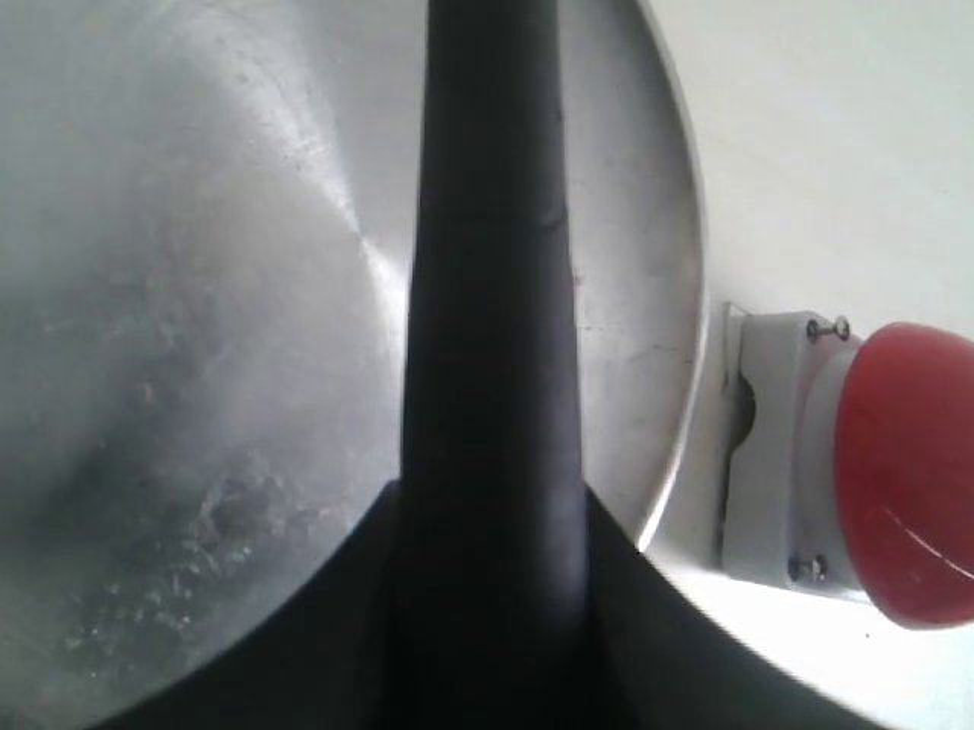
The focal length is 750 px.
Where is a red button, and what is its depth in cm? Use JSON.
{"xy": [904, 429], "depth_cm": 20.4}
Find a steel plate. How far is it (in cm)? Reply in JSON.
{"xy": [207, 158], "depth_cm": 13.8}
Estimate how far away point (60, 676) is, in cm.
11.7
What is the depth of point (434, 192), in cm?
8.5
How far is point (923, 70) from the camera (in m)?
0.354
